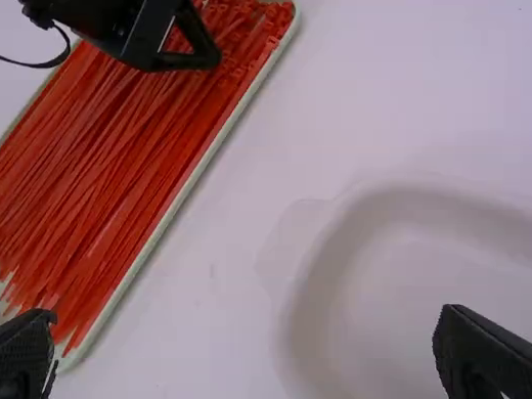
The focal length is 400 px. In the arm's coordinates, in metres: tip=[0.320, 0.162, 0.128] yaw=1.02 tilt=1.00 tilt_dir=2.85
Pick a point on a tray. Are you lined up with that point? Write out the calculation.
Tray: pixel (125, 283)
Spot straight below the gripper: (354, 370)
Offset right in the image ≈ -0.159 m
Offset up in the image ≈ 0.063 m
Image right, in the arm's axes = (cos(yaw), sin(yaw)) = (cos(1.02), sin(1.02)) = (0.523, 0.852)
Image up, in the arm's axes = (-sin(yaw), cos(yaw)) = (-0.852, 0.523)
Move = offset right · image right + offset up · image up = -0.159 · (0.523, 0.852) + 0.063 · (-0.852, 0.523) = (-0.137, -0.103) m
Target = tip + move = (0.320, 0.162) + (-0.137, -0.103) = (0.183, 0.059) m
Length of the move = √((-0.137)² + (-0.103)²) = 0.171 m
Lined up (within 0.02 m)? 0.171 ≥ 0.02, so no
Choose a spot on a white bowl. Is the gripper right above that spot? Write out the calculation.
White bowl: pixel (427, 270)
Spot straight below the gripper: (354, 370)
Offset right in the image ≈ 0.049 m
Offset up in the image ≈ 0.052 m
Image right, in the arm's axes = (cos(yaw), sin(yaw)) = (cos(1.02), sin(1.02)) = (0.523, 0.852)
Image up, in the arm's axes = (-sin(yaw), cos(yaw)) = (-0.852, 0.523)
Move = offset right · image right + offset up · image up = 0.049 · (0.523, 0.852) + 0.052 · (-0.852, 0.523) = (-0.019, 0.069) m
Target = tip + move = (0.320, 0.162) + (-0.019, 0.069) = (0.301, 0.231) m
Length of the move = √((-0.019)² + 0.069²) = 0.072 m
Lined up (within 0.02 m)? 0.072 ≥ 0.02, so no
